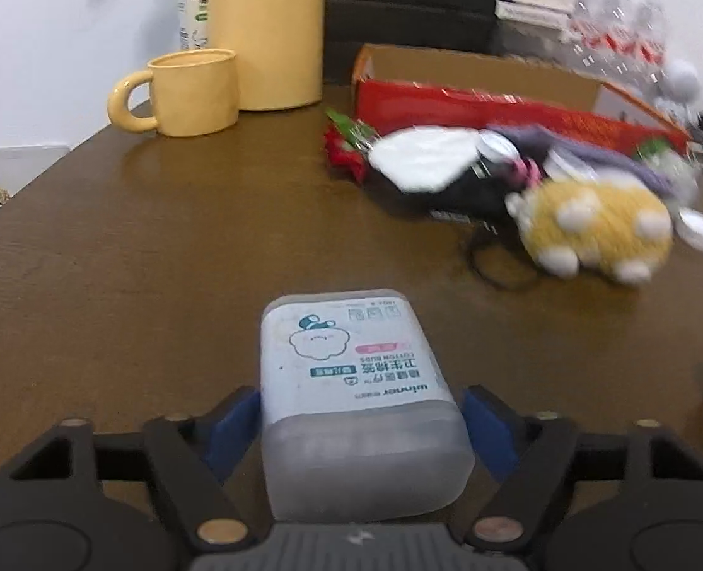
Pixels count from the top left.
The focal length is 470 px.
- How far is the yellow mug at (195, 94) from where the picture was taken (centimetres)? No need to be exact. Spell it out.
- Forty-one centimetres
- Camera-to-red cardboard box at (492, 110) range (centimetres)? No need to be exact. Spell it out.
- Thirty-two centimetres
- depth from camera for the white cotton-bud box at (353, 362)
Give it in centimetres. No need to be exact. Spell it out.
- Fourteen centimetres
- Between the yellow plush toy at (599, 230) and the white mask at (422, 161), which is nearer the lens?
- The yellow plush toy
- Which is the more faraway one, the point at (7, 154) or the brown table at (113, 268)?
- The point at (7, 154)
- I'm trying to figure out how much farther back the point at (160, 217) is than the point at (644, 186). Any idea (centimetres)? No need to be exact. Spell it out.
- Five centimetres
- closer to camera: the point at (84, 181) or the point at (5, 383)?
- The point at (5, 383)
